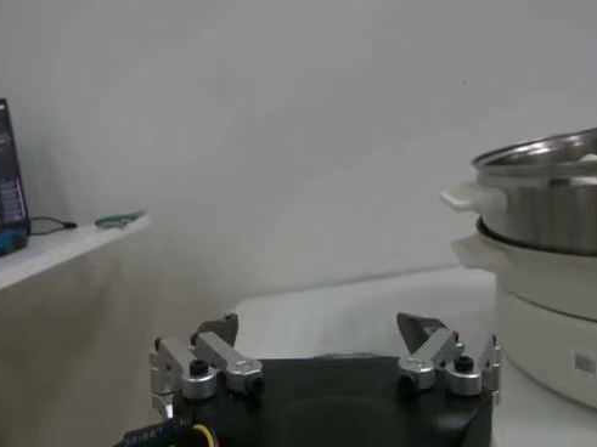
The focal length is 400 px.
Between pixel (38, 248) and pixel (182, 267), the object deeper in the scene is pixel (182, 267).
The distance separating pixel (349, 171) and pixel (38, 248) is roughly 503 mm.
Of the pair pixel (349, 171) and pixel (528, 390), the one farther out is pixel (349, 171).
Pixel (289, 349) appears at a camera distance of 560 mm.
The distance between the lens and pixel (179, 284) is 823 mm.
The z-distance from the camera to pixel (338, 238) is 765 mm.
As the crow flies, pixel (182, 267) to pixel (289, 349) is 350 mm.
